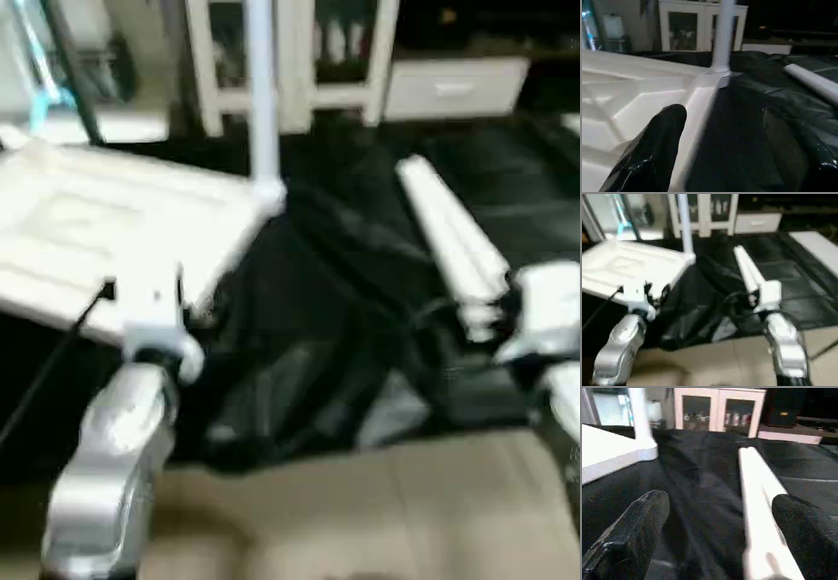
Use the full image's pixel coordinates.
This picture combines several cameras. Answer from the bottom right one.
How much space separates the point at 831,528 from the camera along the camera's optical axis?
6.1 centimetres

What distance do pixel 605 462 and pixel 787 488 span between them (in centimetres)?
36.4

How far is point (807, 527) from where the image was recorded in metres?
0.068

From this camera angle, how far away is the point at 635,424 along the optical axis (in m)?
0.373

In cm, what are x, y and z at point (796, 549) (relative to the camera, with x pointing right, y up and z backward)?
(4.1, -3.0, -7.4)

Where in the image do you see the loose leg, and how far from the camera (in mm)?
(758, 492), 246 mm

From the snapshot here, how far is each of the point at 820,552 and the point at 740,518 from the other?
162mm

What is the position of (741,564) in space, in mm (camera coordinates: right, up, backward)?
(34, -82, -163)

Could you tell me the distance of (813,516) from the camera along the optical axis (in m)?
0.068

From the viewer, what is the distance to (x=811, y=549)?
0.212 ft

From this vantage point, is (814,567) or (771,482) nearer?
(814,567)

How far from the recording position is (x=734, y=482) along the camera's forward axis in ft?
0.995

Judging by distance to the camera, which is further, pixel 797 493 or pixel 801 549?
pixel 797 493

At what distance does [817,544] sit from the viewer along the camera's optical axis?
0.203 feet

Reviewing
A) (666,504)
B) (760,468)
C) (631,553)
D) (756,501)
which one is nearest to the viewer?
(631,553)

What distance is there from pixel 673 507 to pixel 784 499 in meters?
0.180

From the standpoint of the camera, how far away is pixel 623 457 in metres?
0.351

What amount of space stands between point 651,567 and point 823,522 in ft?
0.509
